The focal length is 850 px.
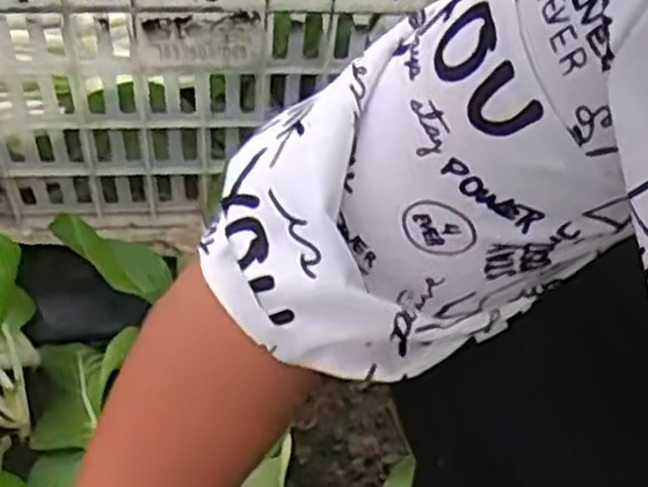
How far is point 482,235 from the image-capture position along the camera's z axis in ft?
0.898

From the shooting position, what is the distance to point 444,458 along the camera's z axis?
35.9 centimetres

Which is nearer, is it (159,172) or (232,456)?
(232,456)

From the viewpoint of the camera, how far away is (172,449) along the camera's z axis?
340mm

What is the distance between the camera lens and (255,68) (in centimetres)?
75.4

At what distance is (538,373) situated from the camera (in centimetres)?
35.1

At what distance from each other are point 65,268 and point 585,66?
0.697 meters

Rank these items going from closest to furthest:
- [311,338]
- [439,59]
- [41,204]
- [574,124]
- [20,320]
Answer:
[574,124] < [439,59] < [311,338] < [20,320] < [41,204]

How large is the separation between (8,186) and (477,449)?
24.79 inches

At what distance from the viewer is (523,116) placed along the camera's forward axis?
9.54 inches

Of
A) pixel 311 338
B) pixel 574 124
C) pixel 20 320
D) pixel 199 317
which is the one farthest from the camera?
pixel 20 320

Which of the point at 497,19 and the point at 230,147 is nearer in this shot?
the point at 497,19

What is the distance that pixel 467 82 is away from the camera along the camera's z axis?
250mm

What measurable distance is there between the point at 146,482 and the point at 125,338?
0.356 meters

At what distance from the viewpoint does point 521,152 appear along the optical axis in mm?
250

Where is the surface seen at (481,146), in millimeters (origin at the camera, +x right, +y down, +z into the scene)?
(47, -29, 253)

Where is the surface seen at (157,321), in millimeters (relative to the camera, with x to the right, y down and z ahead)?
(-67, 31, 339)

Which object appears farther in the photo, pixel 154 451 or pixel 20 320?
pixel 20 320

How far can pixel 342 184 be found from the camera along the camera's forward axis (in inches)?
11.20

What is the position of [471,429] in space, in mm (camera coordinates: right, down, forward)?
(61, 77, 358)

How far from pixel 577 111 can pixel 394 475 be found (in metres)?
0.535

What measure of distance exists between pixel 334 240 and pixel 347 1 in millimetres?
467

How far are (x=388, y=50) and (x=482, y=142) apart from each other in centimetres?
5.7
